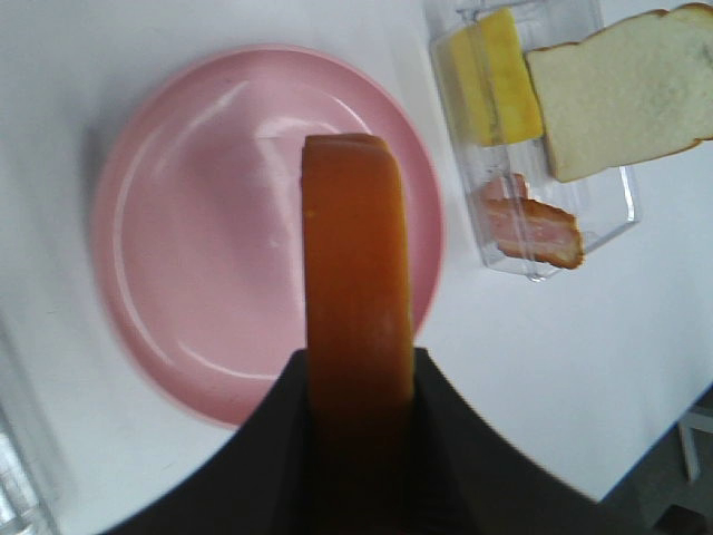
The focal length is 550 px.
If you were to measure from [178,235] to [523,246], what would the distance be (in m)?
0.23

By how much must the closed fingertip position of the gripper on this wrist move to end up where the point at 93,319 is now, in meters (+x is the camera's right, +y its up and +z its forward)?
(-0.130, -0.006, 0.156)

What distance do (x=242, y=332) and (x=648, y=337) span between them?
16.67 inches

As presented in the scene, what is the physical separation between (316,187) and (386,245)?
0.02 meters

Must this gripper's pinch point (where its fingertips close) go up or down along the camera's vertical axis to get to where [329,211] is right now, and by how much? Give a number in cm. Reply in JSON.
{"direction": "up", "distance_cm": 3.7}

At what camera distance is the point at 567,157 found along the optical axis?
1.448 ft

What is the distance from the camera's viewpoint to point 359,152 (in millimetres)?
102

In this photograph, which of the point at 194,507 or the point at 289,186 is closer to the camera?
the point at 194,507

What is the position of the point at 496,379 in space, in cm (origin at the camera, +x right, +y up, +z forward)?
(11.1, -10.7, 43.1)

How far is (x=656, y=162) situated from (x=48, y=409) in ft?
1.81

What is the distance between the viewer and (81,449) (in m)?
0.27

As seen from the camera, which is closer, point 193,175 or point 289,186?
point 193,175

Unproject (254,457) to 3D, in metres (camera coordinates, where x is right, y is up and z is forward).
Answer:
(-0.014, -0.030, 0.077)

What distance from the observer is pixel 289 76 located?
0.32 meters

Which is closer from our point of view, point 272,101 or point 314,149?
point 314,149

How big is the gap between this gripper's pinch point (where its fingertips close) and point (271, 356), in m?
0.21

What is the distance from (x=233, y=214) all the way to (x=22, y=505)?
171mm

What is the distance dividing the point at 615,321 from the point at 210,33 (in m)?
0.43

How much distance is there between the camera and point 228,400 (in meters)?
0.30

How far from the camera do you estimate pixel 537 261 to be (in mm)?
373

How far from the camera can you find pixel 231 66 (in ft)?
0.97

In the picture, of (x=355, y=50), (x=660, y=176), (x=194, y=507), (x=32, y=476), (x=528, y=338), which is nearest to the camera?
(x=194, y=507)

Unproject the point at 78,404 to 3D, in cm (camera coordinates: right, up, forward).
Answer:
(-13.5, -7.9, 27.2)

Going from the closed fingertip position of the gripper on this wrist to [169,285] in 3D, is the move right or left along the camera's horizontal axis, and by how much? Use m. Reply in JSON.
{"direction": "left", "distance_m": 0.098}

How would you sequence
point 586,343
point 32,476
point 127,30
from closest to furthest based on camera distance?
1. point 32,476
2. point 127,30
3. point 586,343

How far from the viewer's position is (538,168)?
0.45m

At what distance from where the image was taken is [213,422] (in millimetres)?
284
